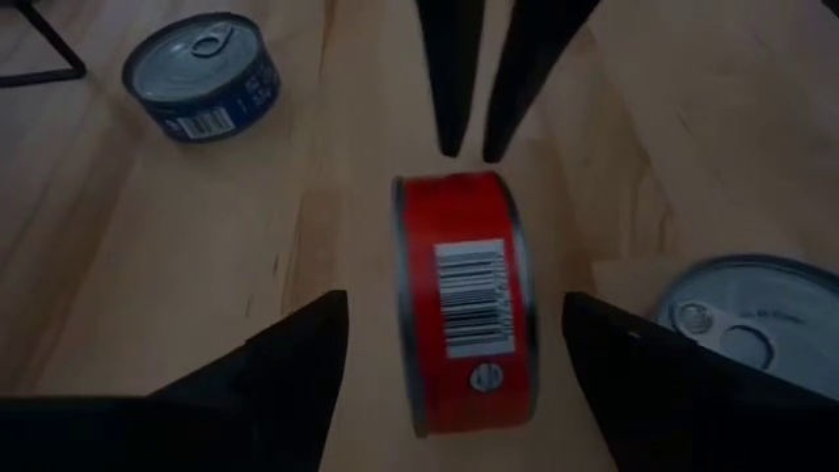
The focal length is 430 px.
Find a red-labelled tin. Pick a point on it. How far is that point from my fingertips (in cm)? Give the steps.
Where the fingertips would meet: pixel (461, 313), depth ≈ 11.0 cm
Red-labelled tin: pixel (467, 303), depth ≈ 10.5 cm
Ahead = object depth − fingertip depth = 10.5 − 11.0 = -0.5 cm
Right of the fingertips ≈ 0.1 cm
Down from the fingertips ≈ -0.3 cm
Total distance = √(ahead² + right² + down²) = √((-0.5)² + 0.1² + (-0.3)²) = 0.6 cm
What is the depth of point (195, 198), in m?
0.237
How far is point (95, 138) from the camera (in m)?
0.273
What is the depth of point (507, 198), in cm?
11.8
